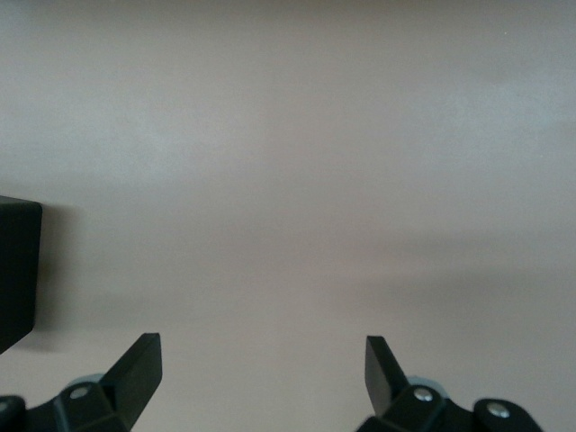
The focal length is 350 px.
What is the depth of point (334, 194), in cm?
54.9
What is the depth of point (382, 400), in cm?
12.3
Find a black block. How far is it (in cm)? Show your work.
Position in the image: (18, 270)
Endpoints: (21, 200), (21, 338)
Span in the image = 338 - 200 = 138 px
True span ≈ 21.7 cm
Depth = focal length · true span / span in the image = 350 · 21.7 / 138 = 55.0 cm
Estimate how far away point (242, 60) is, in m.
0.531
